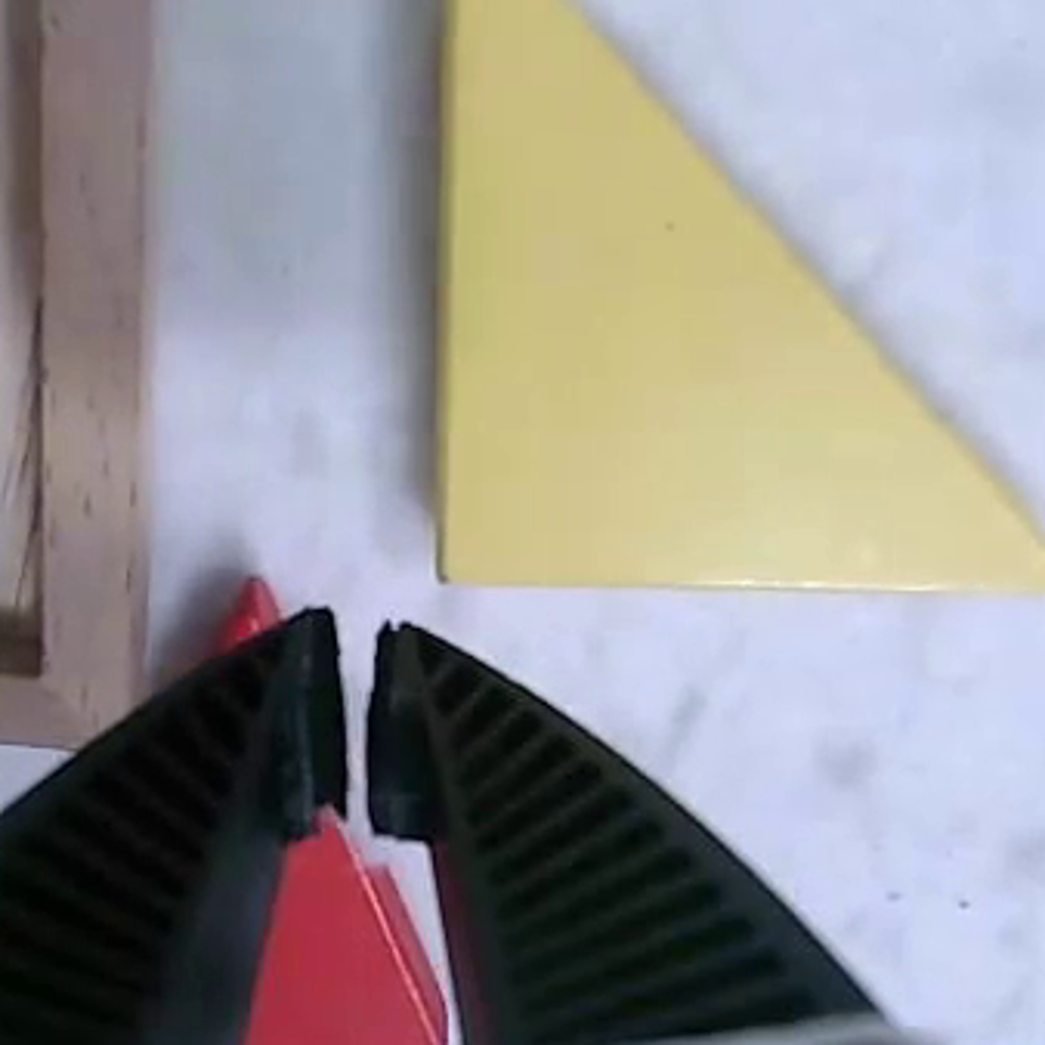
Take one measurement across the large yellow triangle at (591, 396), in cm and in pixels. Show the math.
True size ≈ 4.5 cm
Endpoints: (440, 532), (774, 233)
Apparent size = sqrt((774 - 440)^2 + (532 - 233)^2) = 448 px
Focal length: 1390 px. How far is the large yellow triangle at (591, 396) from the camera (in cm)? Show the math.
Depth = focal length * true size / apparent size = 1390 * 4.5 / 448 = 14.0 cm
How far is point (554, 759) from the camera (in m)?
0.11
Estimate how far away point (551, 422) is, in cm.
14.1
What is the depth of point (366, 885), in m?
0.17
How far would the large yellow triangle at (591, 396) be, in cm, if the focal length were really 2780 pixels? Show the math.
Depth = focal length * true size / apparent size = 2780 * 4.5 / 448 = 27.9 cm
